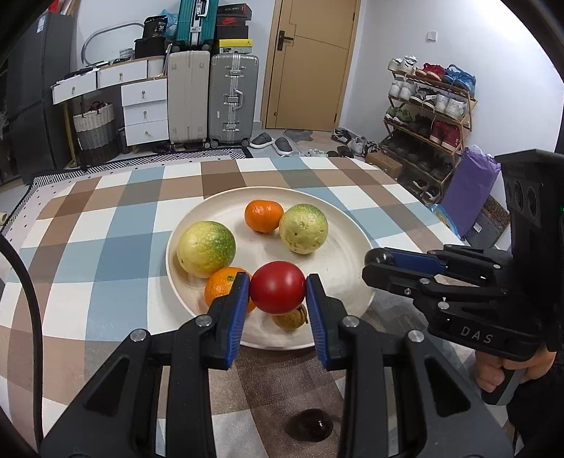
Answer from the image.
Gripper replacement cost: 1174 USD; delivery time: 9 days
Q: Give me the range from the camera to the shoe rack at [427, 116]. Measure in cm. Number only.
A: 140.1
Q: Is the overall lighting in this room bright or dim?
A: Bright
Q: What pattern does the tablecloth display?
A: Checked, in muted colours
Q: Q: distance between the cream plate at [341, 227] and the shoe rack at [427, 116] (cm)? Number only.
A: 187.5
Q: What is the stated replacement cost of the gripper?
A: The stated replacement cost of the gripper is 1174 USD.
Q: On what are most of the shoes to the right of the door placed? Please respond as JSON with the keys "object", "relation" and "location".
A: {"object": "shoes", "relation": "on", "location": "multi-tiered rack"}
